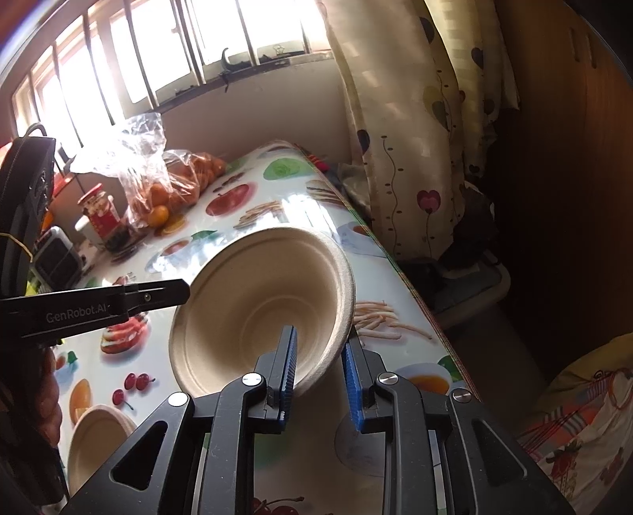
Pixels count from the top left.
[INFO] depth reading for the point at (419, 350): 14.3 centimeters
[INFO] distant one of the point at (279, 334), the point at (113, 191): the point at (113, 191)
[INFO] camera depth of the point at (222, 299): 17.6 centimeters
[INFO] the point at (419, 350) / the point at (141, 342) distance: 25.8 centimeters
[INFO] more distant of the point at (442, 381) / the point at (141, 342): the point at (141, 342)
